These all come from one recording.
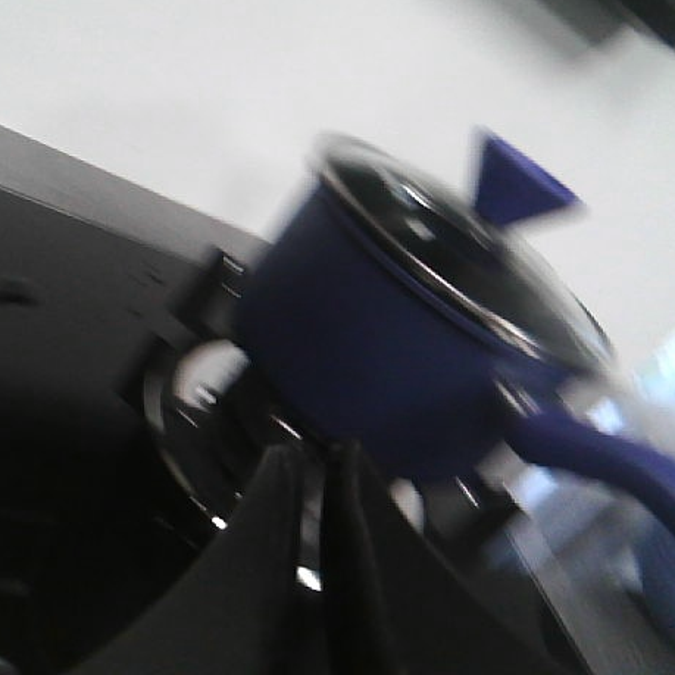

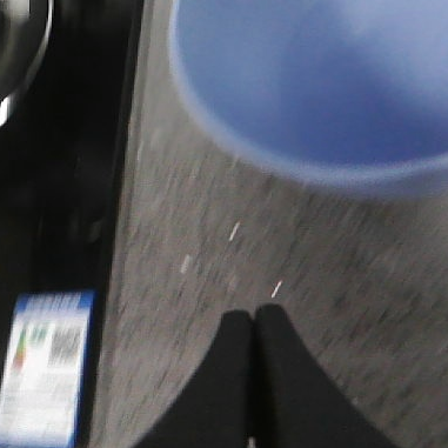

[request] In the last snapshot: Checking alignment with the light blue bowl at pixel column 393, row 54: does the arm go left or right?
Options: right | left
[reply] right
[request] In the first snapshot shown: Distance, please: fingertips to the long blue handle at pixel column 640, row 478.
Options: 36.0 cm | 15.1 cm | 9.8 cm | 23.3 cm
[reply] 15.1 cm
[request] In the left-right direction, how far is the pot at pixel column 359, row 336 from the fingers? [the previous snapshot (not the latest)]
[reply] right: 1.9 cm
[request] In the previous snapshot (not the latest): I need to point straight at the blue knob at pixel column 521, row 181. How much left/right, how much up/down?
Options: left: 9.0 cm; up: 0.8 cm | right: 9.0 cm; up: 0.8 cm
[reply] right: 9.0 cm; up: 0.8 cm
